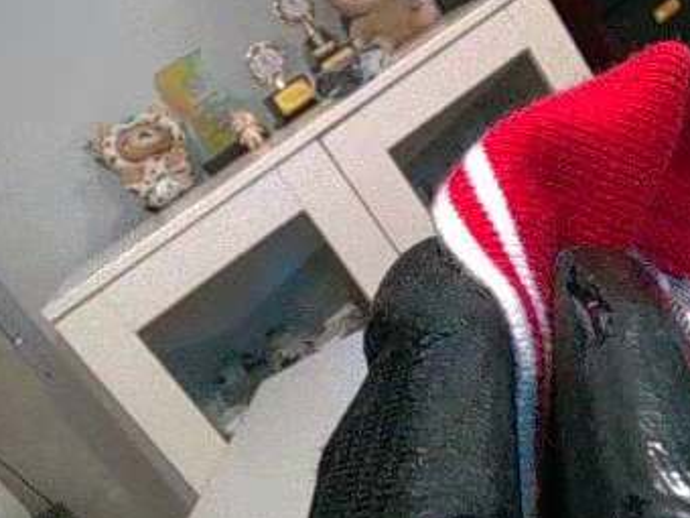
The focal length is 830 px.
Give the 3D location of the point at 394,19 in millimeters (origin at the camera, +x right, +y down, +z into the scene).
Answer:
(85, -406, 1369)

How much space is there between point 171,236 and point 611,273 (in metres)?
0.987

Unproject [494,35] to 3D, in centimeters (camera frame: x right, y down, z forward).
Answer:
(20.5, -30.7, 109.7)

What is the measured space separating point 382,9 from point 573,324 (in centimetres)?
136.4

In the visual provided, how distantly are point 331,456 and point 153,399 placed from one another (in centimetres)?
102.2

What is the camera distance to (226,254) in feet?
3.447

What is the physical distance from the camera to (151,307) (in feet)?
3.404

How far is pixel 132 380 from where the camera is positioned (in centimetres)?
104.4

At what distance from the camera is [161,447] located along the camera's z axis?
3.470 feet

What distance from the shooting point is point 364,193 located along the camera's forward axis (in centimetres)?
108.2

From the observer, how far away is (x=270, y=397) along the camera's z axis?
2.905ft

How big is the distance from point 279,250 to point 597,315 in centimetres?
101.9

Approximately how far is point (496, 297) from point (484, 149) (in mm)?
22

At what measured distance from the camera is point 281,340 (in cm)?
114.7

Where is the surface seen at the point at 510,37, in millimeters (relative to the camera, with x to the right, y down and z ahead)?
(229, -307, 1103)

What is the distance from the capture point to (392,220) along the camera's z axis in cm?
109.5

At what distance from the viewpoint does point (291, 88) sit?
1.322m

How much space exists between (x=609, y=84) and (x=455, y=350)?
0.155ft
